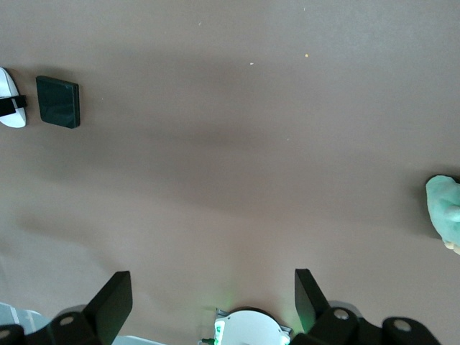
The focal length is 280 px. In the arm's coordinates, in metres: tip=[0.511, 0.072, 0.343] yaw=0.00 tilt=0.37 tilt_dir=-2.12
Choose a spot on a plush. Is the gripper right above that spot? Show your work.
Plush: at (443, 190)
Spot straight below the gripper: (263, 125)
Error right in the picture ≈ 0.285 m
Error up in the picture ≈ -0.081 m
Picture right, in the arm's axes = (cos(yaw), sin(yaw)) = (cos(0.00), sin(0.00)) = (1.000, 0.000)
Picture up, in the arm's axes = (-sin(yaw), cos(yaw)) = (0.000, 1.000)
Move = error right · picture right + error up · picture up = 0.285 · (1.000, 0.000) + (-0.081) · (0.000, 1.000) = (0.285, -0.081) m
Goal = tip + move = (0.511, 0.072) + (0.285, -0.081) = (0.796, -0.009) m
Length of the move = √(0.285² + (-0.081)²) = 0.296 m
Lined up (within 0.02 m)? 0.296 ≥ 0.02, so no
